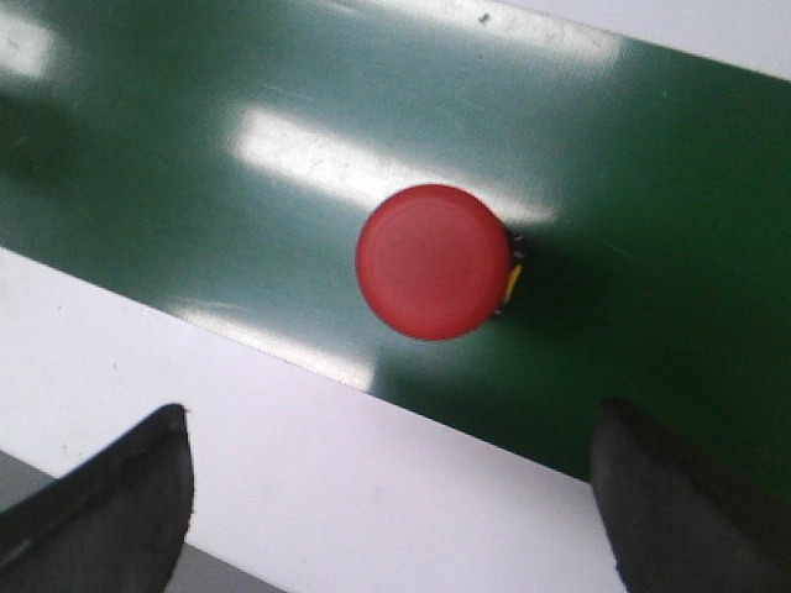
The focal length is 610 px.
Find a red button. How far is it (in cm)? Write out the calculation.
Position in the image: (433, 246)
Opposite edges: (433, 184), (433, 339)
Apparent size = 339 - 184 = 155 px
Actual size ~ 3.4 cm
Distance from the camera = focal length * actual size / apparent size = 610 * 3.4 / 155 = 13.4 cm
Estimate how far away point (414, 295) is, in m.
0.132
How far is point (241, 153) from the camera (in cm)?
23.2
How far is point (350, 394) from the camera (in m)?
0.304
